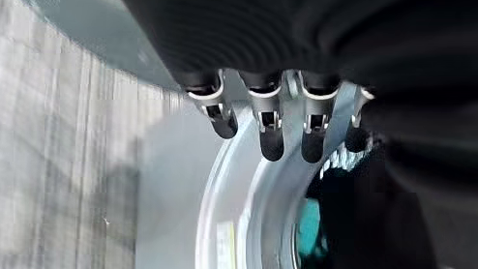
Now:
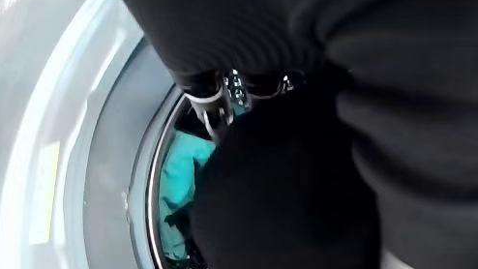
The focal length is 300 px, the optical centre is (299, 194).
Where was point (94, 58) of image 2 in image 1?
[252, 161]
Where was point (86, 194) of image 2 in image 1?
[255, 259]
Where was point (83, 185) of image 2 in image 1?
[252, 252]
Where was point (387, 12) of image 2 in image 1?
on the gripper
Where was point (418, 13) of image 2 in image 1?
on the gripper
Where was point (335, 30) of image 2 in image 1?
on the gripper
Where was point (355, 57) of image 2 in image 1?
on the gripper
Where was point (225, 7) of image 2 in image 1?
on the gripper
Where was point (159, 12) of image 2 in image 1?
on the gripper
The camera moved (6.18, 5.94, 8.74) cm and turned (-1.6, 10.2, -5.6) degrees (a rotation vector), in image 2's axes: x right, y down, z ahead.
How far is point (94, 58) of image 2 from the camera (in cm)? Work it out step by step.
Same point in image 1: (252, 161)
Lens distortion: small
Without the rotation = (252, 161) rotated by (1.6, -10.2, 5.6) degrees = (199, 143)
Disparity in x = 199 − 94 = 105 px
Pixels from centre = 199 − 299 = -100 px
Depth = (focal length × move right − pixels from centre × move ahead) ÷ disparity = (300 × 6.18 − (-100) × 8.74) ÷ 105 = (1854 − (-874)) ÷ 105 = 2728 ÷ 105 = 26.0 cm
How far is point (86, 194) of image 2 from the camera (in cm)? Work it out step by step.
Same point in image 1: (255, 259)
Lens distortion: small
Without the rotation = (255, 259) rotated by (1.6, -10.2, 5.6) degrees = (193, 246)
Disparity in x = 193 − 86 = 107 px
Pixels from centre = 193 − 299 = -106 px
Depth = (focal length × move right − pixels from centre × move ahead) ÷ disparity = (300 × 6.18 − (-106) × 8.74) ÷ 107 = (1854 − (-926.44)) ÷ 107 = 2780.44 ÷ 107 = 26.0 cm
